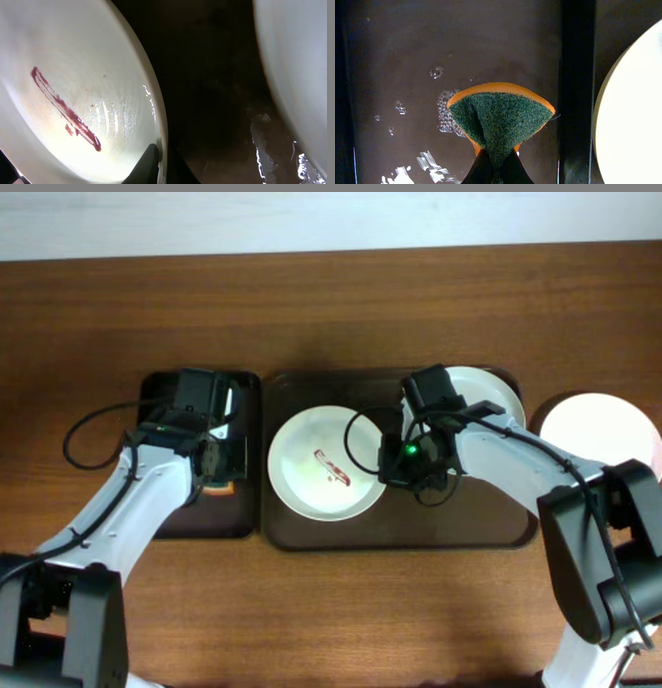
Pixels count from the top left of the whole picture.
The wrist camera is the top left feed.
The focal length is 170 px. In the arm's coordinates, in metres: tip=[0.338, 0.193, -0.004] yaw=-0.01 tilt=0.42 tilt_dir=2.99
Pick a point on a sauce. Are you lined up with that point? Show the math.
Sauce: pixel (64, 110)
Where the gripper would land: (161, 152)
Error right in the image ≈ -0.086 m
Error up in the image ≈ 0.004 m
Image right, in the arm's axes = (cos(yaw), sin(yaw)) = (cos(-0.01), sin(-0.01)) = (1.000, -0.010)
Image up, in the arm's axes = (-sin(yaw), cos(yaw)) = (0.010, 1.000)
Move = error right × image right + error up × image up = -0.086 × (1.000, -0.010) + 0.004 × (0.010, 1.000) = (-0.086, 0.005) m
New position = tip + move = (0.338, 0.193) + (-0.086, 0.005) = (0.252, 0.198) m
Length of the move = √((-0.086)² + 0.005²) = 0.086 m
Lined up (within 0.02 m)? 0.086 ≥ 0.02, so no
